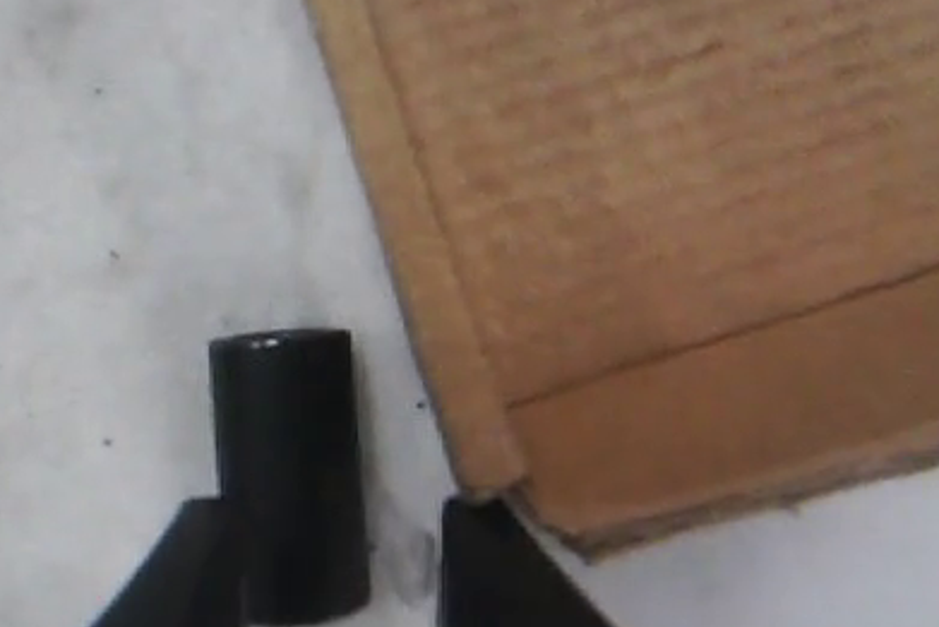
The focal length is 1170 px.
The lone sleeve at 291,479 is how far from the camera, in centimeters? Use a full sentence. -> The range from the camera to the lone sleeve at 291,479 is 13.5 cm.
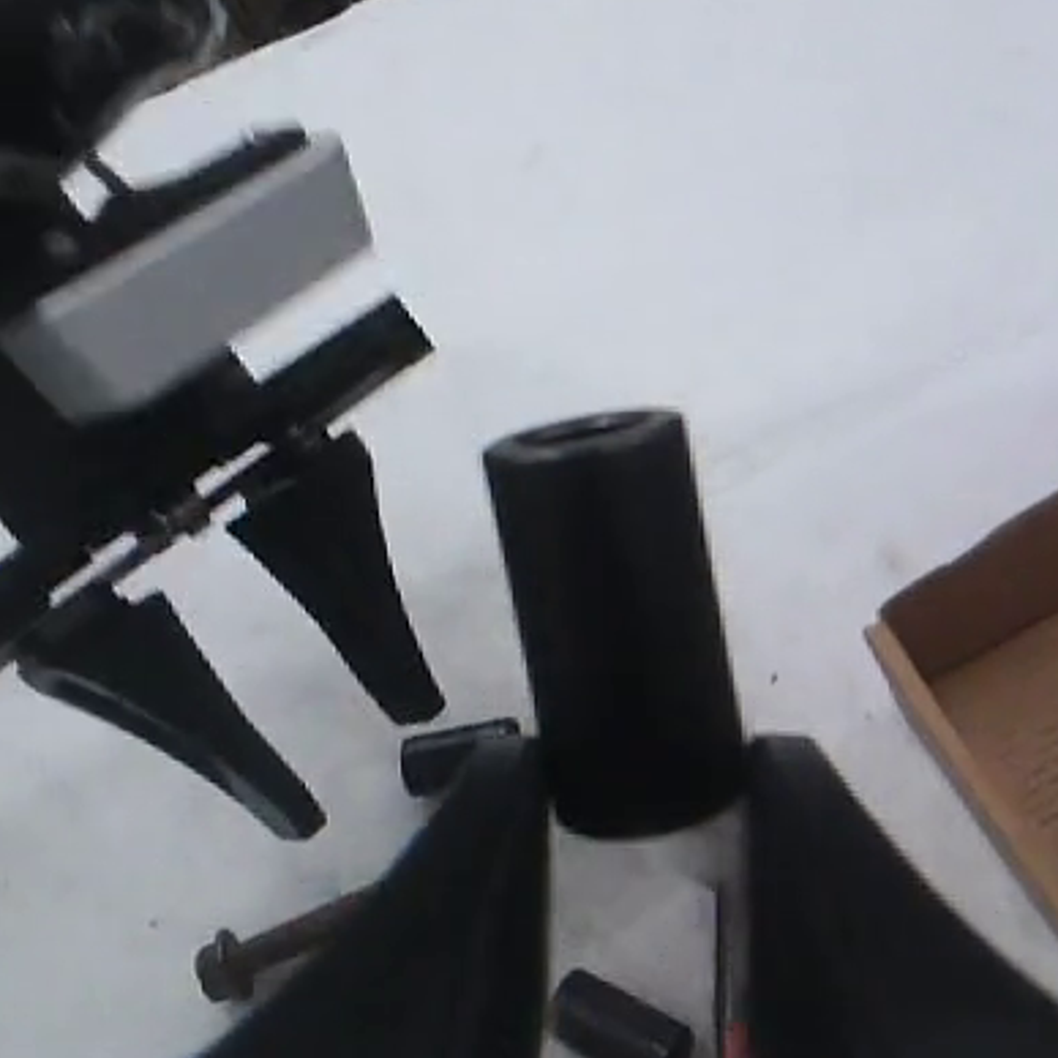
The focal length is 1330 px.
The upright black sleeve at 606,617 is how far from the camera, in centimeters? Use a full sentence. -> The range from the camera to the upright black sleeve at 606,617 is 11.1 cm.
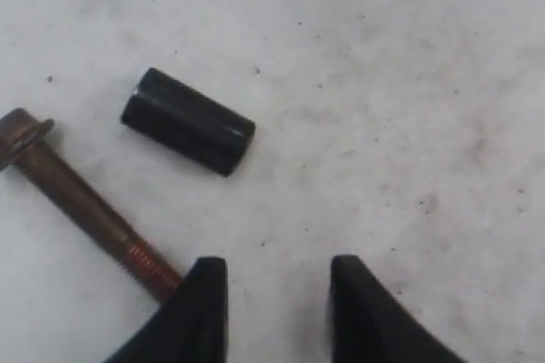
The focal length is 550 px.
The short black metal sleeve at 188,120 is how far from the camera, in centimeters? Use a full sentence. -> The range from the camera to the short black metal sleeve at 188,120 is 14.5 cm.
